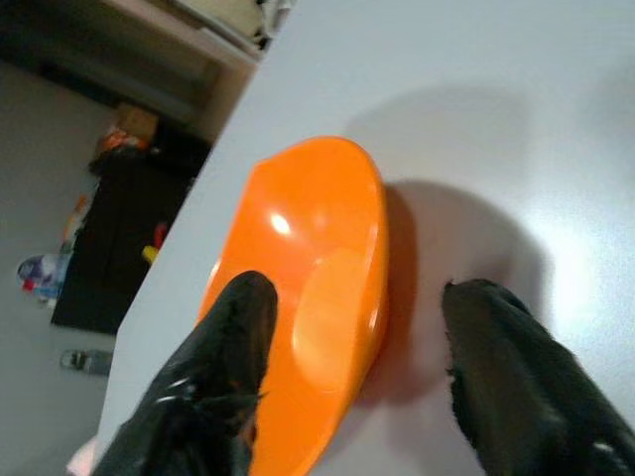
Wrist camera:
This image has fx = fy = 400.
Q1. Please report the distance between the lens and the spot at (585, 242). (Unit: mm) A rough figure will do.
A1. 146 mm.

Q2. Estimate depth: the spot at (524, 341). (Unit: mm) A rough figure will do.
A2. 72 mm.

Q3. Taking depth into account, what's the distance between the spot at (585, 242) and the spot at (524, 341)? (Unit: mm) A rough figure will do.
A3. 97 mm.

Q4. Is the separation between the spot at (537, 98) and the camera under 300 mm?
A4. Yes.

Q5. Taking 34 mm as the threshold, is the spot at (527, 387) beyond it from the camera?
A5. Yes.

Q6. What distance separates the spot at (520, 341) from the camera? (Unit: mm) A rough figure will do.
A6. 72 mm.

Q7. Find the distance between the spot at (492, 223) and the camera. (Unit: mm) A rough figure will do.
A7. 184 mm.

